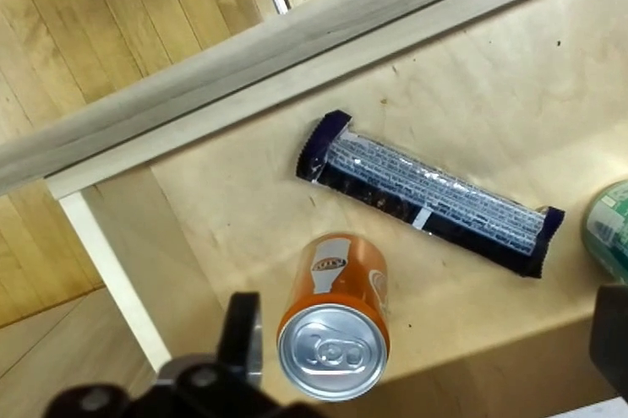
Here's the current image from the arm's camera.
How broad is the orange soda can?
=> 4.9 centimetres
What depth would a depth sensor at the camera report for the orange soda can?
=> 29.7 centimetres
